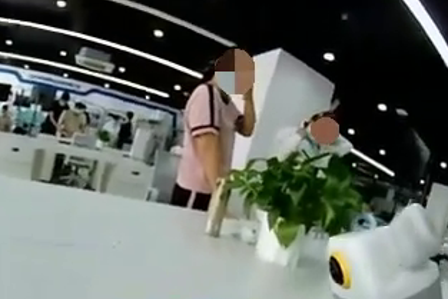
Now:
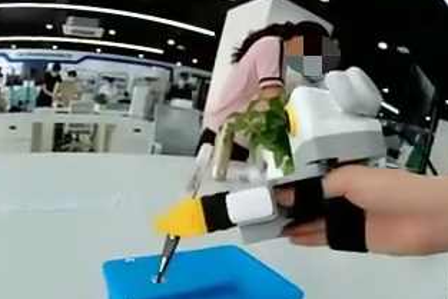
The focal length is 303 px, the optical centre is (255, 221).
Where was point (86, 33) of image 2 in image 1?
[97, 66]
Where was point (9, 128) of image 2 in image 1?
[12, 149]
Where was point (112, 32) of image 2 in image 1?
[122, 69]
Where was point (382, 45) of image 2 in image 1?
[382, 106]
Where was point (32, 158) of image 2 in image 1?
[33, 186]
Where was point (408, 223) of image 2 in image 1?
out of view
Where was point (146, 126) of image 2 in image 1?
[145, 170]
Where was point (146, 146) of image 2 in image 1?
[143, 191]
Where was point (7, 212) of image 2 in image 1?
[4, 239]
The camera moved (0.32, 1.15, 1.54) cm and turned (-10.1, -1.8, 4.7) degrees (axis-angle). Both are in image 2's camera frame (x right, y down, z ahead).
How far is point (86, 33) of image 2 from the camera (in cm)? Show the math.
Same point in image 1: (97, 66)
Lens distortion: too large to triangulate
Depth by eye ≈ 377.2 cm
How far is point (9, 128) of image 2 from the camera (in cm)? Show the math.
Same point in image 1: (12, 149)
Lens distortion: too large to triangulate
Depth by eye ≈ 169.8 cm
